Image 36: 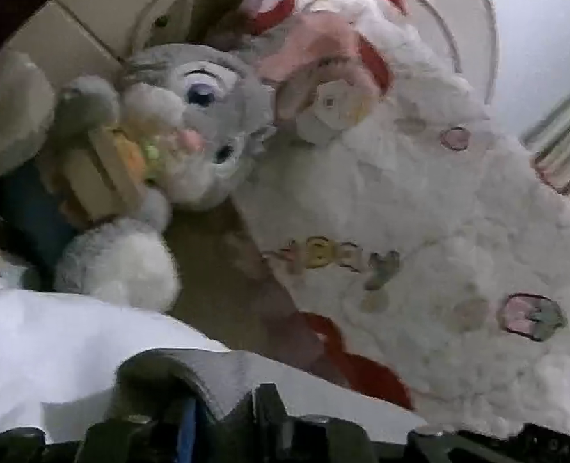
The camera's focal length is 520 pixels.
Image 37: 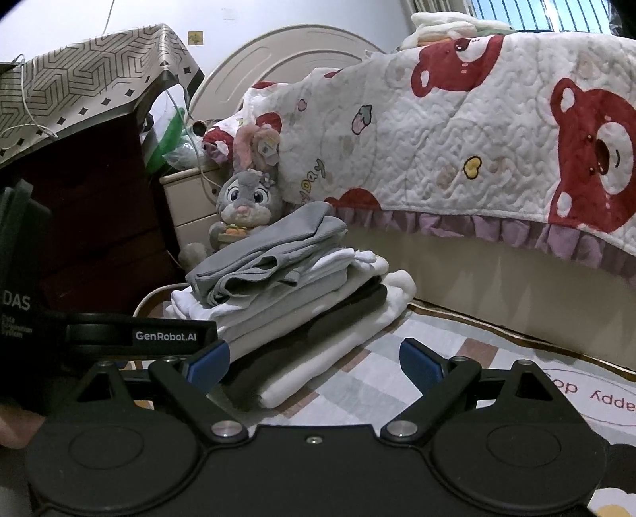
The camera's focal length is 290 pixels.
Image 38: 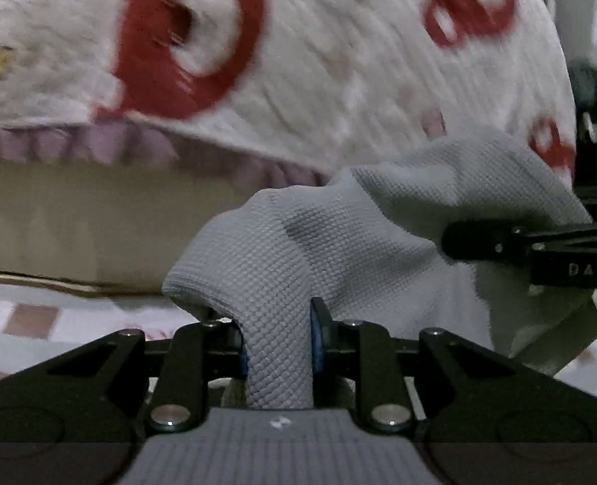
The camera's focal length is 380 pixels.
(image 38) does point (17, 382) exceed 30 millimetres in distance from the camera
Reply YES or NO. YES
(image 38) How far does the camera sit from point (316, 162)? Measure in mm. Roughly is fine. Point (316, 162) sits about 458 millimetres away.
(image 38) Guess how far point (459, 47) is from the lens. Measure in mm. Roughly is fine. Depth: 431 millimetres.
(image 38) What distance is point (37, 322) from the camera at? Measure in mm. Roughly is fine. Maybe 391 millimetres.
